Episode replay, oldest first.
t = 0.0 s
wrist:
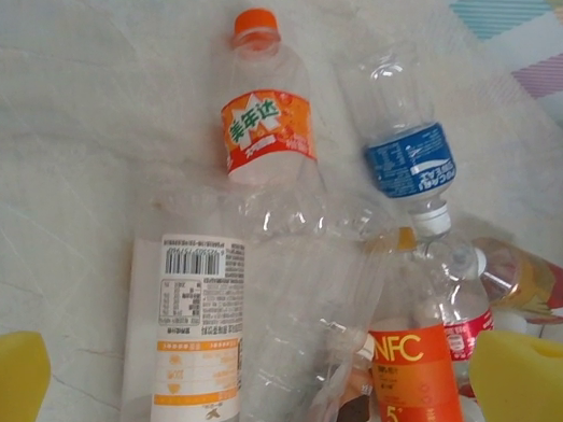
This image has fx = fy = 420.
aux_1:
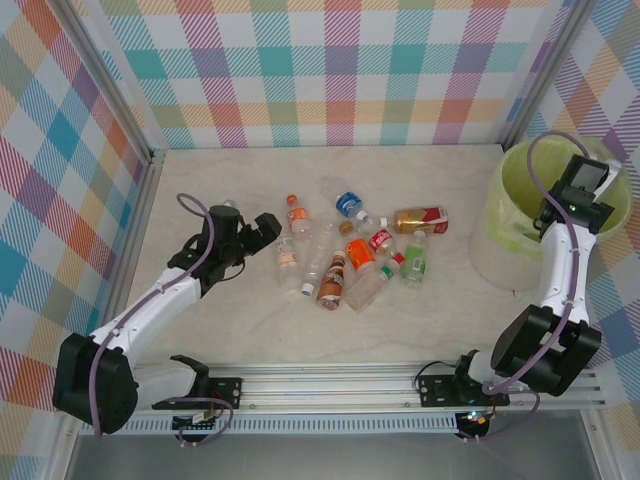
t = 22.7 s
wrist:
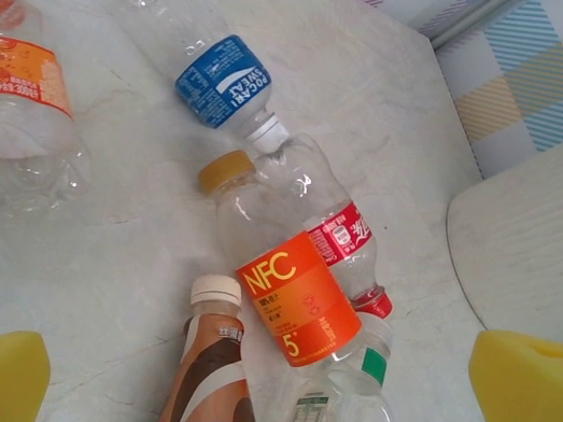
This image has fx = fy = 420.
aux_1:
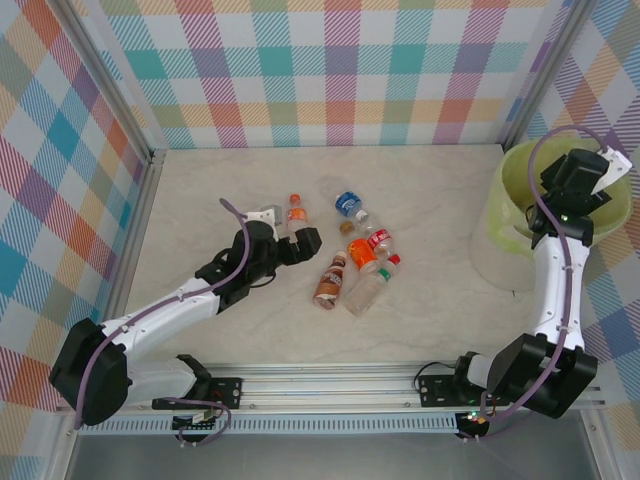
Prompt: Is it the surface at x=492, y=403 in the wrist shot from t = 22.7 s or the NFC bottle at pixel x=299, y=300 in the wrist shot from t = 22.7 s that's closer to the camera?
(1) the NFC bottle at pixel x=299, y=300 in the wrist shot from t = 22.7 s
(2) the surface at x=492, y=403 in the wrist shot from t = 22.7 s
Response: 2

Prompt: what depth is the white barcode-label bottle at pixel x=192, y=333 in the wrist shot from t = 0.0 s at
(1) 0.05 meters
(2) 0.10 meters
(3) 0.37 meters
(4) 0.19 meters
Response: 4

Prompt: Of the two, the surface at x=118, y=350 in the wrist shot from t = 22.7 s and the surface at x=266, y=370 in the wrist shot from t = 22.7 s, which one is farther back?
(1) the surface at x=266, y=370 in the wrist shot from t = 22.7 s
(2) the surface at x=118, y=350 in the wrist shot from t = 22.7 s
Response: 1

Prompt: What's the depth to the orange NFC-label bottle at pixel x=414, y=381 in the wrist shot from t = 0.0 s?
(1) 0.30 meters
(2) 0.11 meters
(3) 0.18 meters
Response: 1

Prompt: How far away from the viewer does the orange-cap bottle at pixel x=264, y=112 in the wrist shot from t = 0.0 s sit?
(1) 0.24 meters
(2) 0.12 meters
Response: 1

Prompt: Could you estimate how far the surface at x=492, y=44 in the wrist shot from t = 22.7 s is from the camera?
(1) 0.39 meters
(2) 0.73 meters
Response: 2

